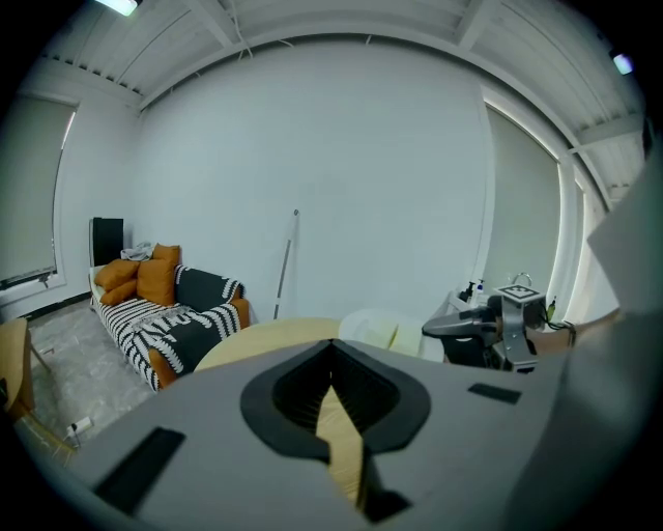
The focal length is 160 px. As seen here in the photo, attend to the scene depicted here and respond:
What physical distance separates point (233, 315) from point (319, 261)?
1.984 feet

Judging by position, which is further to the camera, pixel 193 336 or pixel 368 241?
pixel 368 241

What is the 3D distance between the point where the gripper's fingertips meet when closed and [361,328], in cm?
12.6

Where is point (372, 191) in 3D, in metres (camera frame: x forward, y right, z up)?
(0.793, 0.223, 0.401)

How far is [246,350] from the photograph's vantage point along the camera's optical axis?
362 mm

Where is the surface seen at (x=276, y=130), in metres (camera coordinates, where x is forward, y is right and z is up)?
(0.778, -0.351, 0.852)

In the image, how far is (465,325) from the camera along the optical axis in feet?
0.538

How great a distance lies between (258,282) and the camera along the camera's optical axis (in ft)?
3.169

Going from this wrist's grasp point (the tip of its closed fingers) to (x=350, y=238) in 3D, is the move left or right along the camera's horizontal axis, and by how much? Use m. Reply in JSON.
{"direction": "right", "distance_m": 0.097}

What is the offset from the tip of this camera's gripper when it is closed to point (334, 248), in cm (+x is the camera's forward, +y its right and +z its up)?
(76.1, 0.6, 14.5)

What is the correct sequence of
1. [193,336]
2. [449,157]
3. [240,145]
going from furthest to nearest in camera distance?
[240,145]
[449,157]
[193,336]

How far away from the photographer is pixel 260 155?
0.816 m

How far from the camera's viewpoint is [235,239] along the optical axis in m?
0.930

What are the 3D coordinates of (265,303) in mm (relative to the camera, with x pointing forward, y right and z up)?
(988, -442, -261)

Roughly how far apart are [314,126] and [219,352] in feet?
3.809

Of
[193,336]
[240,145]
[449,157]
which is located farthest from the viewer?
[240,145]

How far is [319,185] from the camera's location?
0.818 meters

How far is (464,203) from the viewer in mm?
737

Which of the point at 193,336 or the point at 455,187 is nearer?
the point at 193,336

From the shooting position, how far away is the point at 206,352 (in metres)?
0.561

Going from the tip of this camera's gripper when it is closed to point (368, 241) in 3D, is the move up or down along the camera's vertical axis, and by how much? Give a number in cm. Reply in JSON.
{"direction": "up", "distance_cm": 18.3}

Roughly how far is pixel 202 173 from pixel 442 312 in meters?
1.958

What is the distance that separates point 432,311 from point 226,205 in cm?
151.6

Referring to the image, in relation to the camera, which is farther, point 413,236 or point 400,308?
point 400,308

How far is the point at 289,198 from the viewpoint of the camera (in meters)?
0.848

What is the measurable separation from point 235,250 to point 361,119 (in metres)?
1.136

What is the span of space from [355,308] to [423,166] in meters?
0.928
